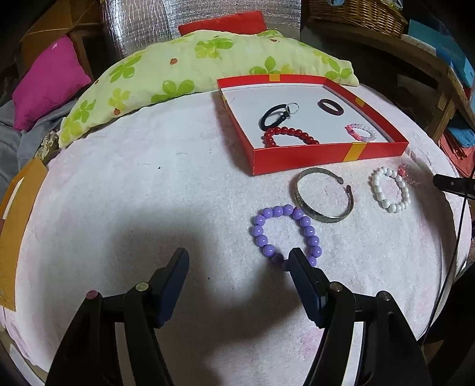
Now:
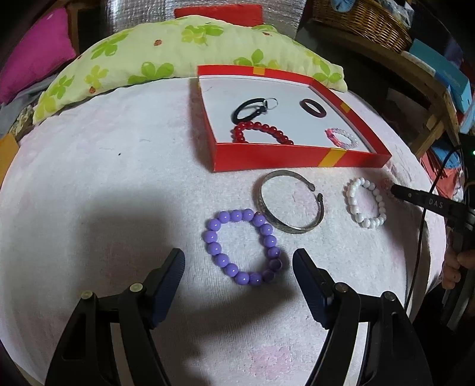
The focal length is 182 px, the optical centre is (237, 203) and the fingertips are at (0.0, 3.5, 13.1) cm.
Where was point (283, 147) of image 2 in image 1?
[311, 147]
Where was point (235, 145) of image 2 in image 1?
[269, 150]
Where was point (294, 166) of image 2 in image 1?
[322, 163]
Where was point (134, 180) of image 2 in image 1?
[178, 189]
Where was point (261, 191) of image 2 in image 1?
[297, 188]
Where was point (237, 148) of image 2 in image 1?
[270, 152]
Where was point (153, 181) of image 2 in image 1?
[198, 188]
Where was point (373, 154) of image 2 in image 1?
[391, 143]
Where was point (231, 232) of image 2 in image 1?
[275, 226]
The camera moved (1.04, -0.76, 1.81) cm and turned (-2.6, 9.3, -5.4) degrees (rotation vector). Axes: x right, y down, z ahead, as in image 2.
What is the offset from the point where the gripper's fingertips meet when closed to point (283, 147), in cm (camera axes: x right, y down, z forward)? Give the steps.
Same point in image 1: (311, 147)
Lens distortion: small
Corrected for the turn = (311, 147) rotated by (2.6, -9.3, 5.4) degrees = (284, 147)
Parallax in x = 284 − 283 = 1 px, too small to triangulate
Depth by eye ≈ 14.8 cm
Right of the camera ≈ 4.0 cm
Down from the camera ≈ -4.9 cm
From the fingertips = (right, down, depth) − fingertips = (4.0, -4.9, 14.8) − (0.0, 3.5, 13.1) = (4.0, -8.4, 1.7) cm
Between the fingers? no
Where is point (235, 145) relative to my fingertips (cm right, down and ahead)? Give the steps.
Same point in image 1: (269, 150)
Lens distortion: too large to triangulate
Depth by eye ≈ 13.9 cm
Right of the camera ≈ -0.1 cm
Down from the camera ≈ -4.6 cm
From the fingertips = (right, down, depth) − fingertips = (-0.1, -4.6, 13.9) − (0.0, 3.5, 13.1) = (-0.1, -8.1, 0.8) cm
Between the fingers? no
